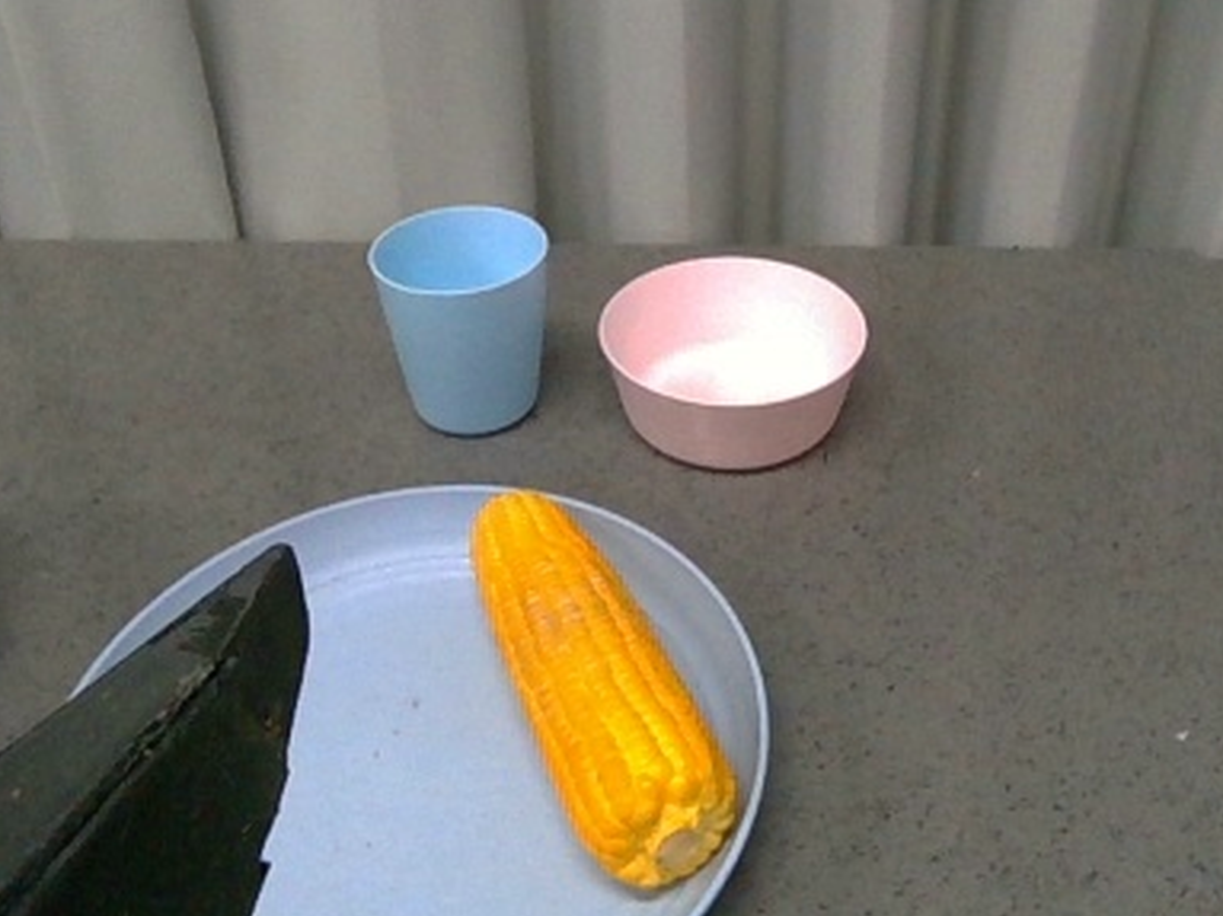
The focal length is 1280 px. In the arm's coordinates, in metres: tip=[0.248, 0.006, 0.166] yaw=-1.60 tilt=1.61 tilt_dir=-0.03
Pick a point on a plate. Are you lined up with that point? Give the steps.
Plate: pixel (368, 793)
Where the gripper would land if it went straight down: below the image
Gap right in the image ~ -0.120 m
Gap up in the image ~ 0.206 m
Image right, in the arm's axes = (cos(yaw), sin(yaw)) = (cos(-1.60), sin(-1.60)) = (-0.029, -1.000)
Image up, in the arm's axes = (-sin(yaw), cos(yaw)) = (1.000, -0.029)
Move = gap right * image right + gap up * image up = -0.120 * (-0.029, -1.000) + 0.206 * (1.000, -0.029) = (0.209, 0.114) m
Target = tip + move = (0.248, 0.006) + (0.209, 0.114) = (0.457, 0.120) m
Distance to move = sqrt(0.209**2 + 0.114**2) = 0.238 m
Lined up (within 0.02 m)? 0.238 >= 0.02, so no
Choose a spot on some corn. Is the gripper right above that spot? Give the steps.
Corn: pixel (598, 687)
Where the gripper would land if it went straight down: below the image
Gap right in the image ~ -0.044 m
Gap up in the image ~ 0.206 m
Image right, in the arm's axes = (cos(yaw), sin(yaw)) = (cos(-1.60), sin(-1.60)) = (-0.029, -1.000)
Image up, in the arm's axes = (-sin(yaw), cos(yaw)) = (1.000, -0.029)
Move = gap right * image right + gap up * image up = -0.044 * (-0.029, -1.000) + 0.206 * (1.000, -0.029) = (0.207, 0.038) m
Target = tip + move = (0.248, 0.006) + (0.207, 0.038) = (0.455, 0.044) m
Distance to move = sqrt(0.207**2 + 0.038**2) = 0.210 m
Lined up (within 0.02 m)? 0.210 >= 0.02, so no
